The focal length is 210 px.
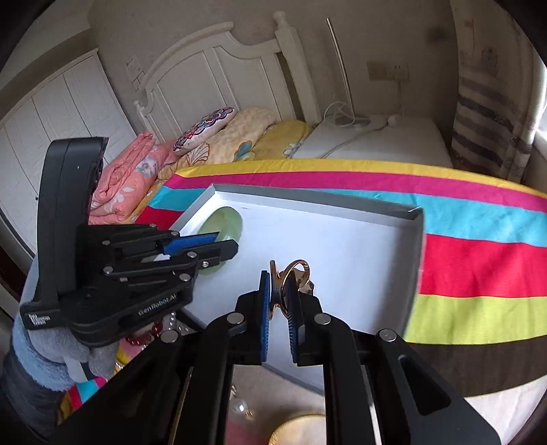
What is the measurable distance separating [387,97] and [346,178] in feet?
2.405

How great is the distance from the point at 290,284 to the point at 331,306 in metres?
0.077

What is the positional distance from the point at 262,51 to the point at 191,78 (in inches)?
20.66

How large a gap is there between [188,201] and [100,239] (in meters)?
0.259

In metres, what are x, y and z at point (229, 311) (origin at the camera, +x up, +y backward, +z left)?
(-0.081, -0.187, 0.044)

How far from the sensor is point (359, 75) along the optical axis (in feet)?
2.195

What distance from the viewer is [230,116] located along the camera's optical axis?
0.917 metres

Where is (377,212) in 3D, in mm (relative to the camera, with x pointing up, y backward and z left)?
(14, -194, -102)

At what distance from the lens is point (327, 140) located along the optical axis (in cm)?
69.0

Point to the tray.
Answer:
[359,246]

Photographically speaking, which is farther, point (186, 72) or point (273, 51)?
point (186, 72)

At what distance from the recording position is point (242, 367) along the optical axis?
14.7 centimetres

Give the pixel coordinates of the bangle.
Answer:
[225,219]

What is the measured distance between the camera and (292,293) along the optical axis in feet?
0.318

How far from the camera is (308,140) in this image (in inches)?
28.82

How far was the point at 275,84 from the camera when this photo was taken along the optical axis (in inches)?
32.99

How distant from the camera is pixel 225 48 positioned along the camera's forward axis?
75.5 centimetres

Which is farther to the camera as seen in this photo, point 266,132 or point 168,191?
point 266,132

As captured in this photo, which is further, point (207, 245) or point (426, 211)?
point (426, 211)
